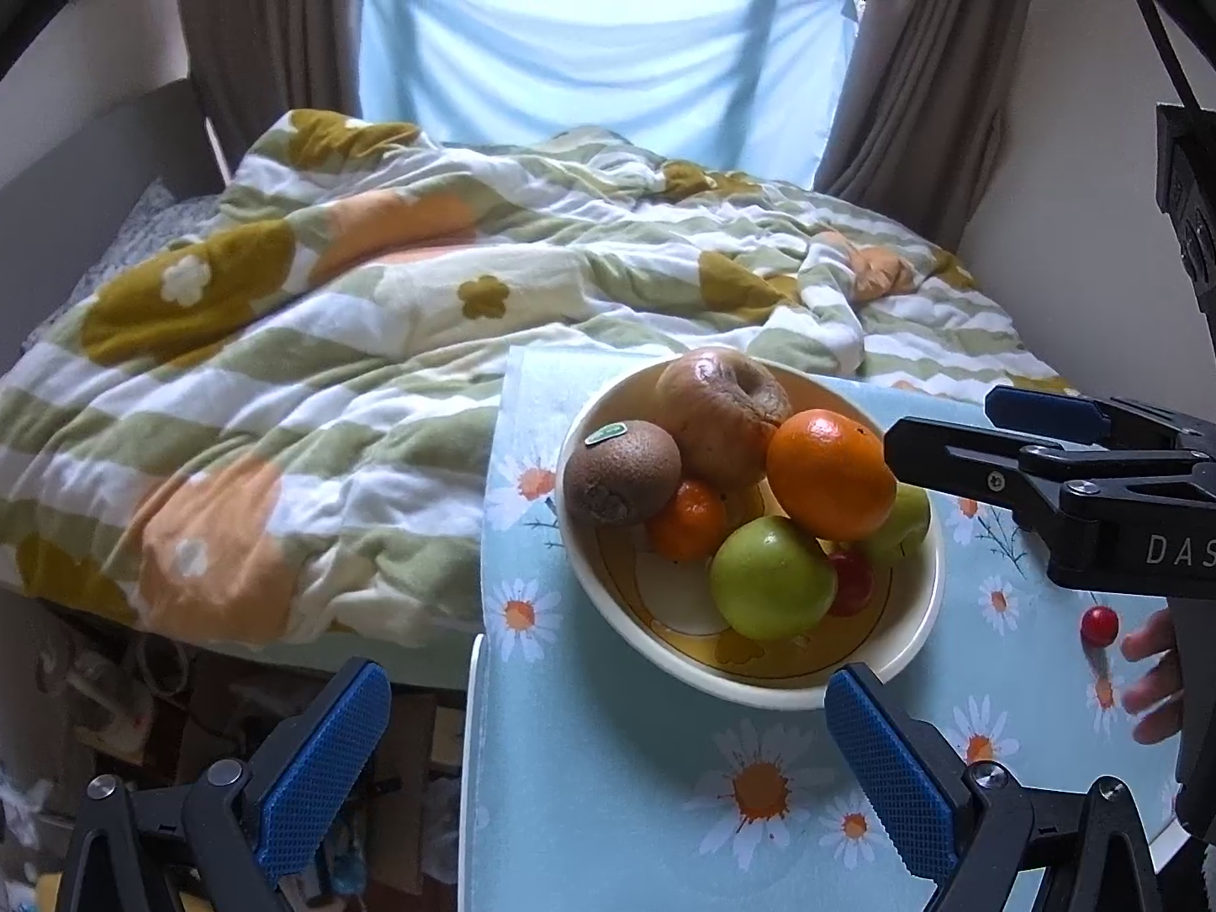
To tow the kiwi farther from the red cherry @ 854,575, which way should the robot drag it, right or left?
left
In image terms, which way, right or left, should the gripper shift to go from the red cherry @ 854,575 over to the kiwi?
left
